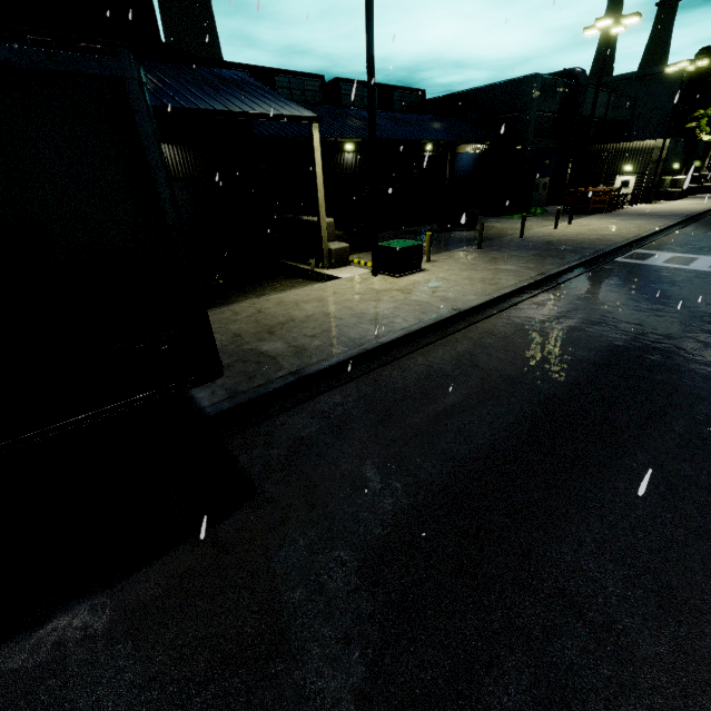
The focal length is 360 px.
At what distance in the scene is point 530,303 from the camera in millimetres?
10683

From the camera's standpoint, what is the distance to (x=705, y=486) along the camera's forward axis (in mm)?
4408

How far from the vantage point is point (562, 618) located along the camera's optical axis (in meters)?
3.21

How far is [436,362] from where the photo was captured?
25.1ft

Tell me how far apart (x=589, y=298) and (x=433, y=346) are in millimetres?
5998

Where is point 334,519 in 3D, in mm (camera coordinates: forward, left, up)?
(4253, 251, -1953)

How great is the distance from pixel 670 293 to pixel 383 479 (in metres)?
11.7

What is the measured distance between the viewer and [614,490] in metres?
4.43

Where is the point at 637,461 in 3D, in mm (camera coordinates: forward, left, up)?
(4838, -3831, -1439)

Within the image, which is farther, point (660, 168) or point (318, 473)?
point (660, 168)

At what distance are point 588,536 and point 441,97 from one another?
4145 cm

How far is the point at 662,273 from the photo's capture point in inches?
506

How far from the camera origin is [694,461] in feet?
15.7

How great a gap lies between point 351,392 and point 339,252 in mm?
10354

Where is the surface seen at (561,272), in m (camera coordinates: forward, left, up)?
(12.88, -7.46, 3.02)

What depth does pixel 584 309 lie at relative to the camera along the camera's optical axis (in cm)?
997

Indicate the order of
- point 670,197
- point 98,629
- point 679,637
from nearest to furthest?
1. point 679,637
2. point 98,629
3. point 670,197

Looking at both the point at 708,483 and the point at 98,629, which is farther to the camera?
the point at 708,483

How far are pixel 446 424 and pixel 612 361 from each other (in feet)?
13.9

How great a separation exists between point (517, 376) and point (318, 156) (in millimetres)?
11694

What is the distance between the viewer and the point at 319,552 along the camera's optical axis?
3884 mm

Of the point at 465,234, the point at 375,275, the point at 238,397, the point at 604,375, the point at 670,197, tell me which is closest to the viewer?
the point at 238,397
